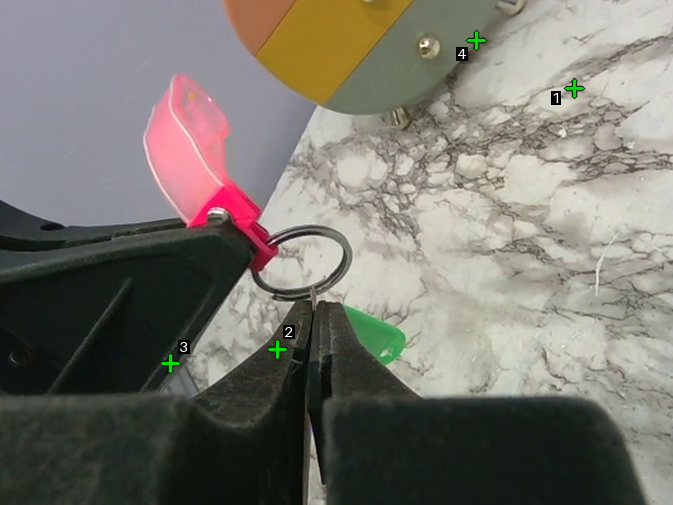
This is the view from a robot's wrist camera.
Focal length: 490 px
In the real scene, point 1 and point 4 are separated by five inches, point to point.
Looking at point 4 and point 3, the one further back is point 4.
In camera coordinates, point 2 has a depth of four inches.
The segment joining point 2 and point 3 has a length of two inches.
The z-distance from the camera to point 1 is fifteen inches.
